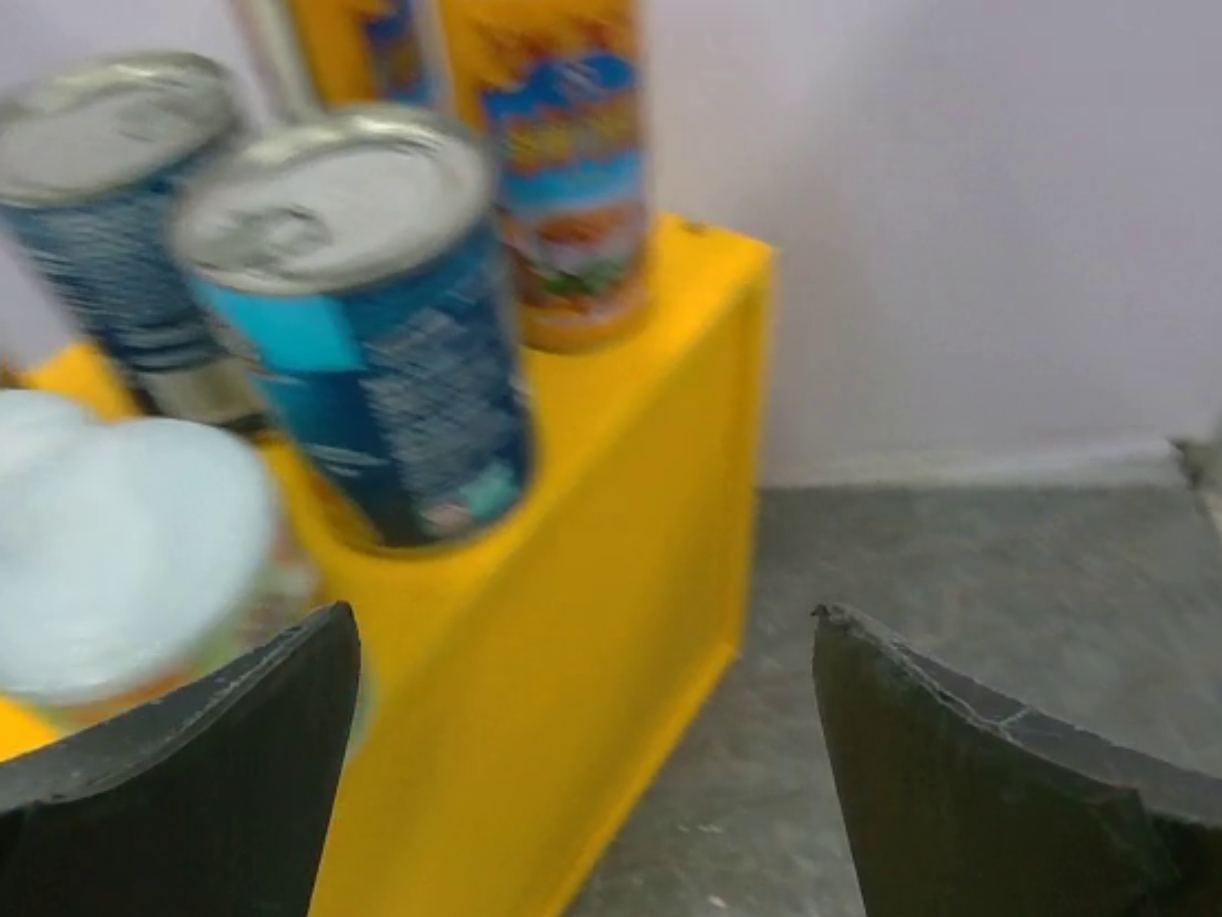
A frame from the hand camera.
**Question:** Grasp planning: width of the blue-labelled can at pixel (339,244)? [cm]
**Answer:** 7.3

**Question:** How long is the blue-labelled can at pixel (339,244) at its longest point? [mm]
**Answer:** 128

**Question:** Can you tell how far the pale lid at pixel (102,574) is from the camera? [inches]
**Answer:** 7.2

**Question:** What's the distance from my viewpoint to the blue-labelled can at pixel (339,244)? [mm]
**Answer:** 212

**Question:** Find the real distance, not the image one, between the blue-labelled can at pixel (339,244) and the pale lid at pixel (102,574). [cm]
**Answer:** 9.5

